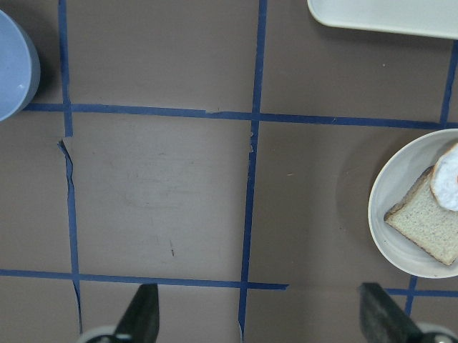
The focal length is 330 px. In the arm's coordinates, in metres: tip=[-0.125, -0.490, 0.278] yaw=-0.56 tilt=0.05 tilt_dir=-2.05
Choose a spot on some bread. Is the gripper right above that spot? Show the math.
Bread: at (430, 225)
Spot straight below the gripper: (240, 180)
Gap right in the picture ≈ 0.245 m
Gap up in the picture ≈ -0.062 m
Picture right, in the arm's axes = (cos(yaw), sin(yaw)) = (cos(-0.56), sin(-0.56)) = (0.847, -0.531)
Picture up, in the arm's axes = (-sin(yaw), cos(yaw)) = (0.531, 0.847)
Move = gap right * picture right + gap up * picture up = 0.245 * (0.847, -0.531) + (-0.062) * (0.531, 0.847) = (0.175, -0.183) m
Goal = tip + move = (-0.125, -0.490) + (0.175, -0.183) = (0.050, -0.673) m
Length of the move = sqrt(0.175^2 + (-0.183)^2) = 0.253 m
Lined up (within 0.02 m)? 0.253 >= 0.02, so no
